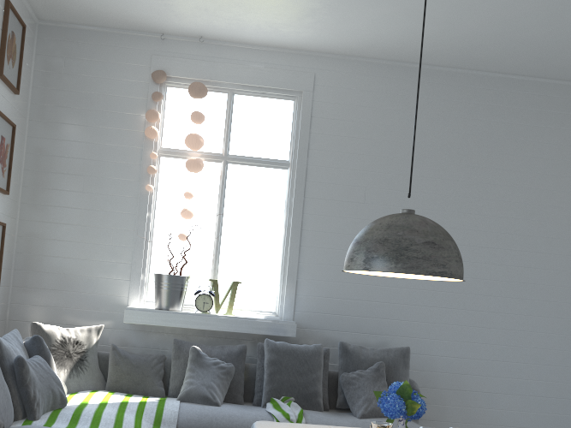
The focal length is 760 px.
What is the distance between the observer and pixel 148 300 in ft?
22.2

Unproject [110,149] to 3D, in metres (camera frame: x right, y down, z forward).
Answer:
(-1.57, -0.57, 6.78)

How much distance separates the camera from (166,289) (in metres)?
6.47

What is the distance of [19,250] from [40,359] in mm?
1910

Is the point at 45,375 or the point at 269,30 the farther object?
the point at 269,30

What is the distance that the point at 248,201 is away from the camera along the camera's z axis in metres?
6.95

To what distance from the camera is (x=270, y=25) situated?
646 centimetres

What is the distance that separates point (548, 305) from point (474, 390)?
1.06 meters

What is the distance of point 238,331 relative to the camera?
6464mm

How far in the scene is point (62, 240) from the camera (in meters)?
6.65

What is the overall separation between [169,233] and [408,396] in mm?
3666

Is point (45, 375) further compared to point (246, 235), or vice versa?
point (246, 235)

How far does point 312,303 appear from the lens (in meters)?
6.86

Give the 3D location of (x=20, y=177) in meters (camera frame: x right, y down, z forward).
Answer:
(-2.33, -0.32, 6.63)

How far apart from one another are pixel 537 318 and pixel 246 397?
112 inches

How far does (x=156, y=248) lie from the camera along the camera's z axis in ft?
22.3

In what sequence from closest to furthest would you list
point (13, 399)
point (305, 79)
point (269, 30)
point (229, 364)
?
point (13, 399)
point (229, 364)
point (269, 30)
point (305, 79)

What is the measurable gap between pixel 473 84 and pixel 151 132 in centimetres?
301

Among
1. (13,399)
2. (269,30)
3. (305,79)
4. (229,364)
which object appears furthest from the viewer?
(305,79)

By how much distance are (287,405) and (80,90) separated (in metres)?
3.33

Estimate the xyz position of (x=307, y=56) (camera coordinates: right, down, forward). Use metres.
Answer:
(0.20, -1.43, 7.07)

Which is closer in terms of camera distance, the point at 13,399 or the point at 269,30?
the point at 13,399

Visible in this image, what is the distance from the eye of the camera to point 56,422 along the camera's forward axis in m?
4.56
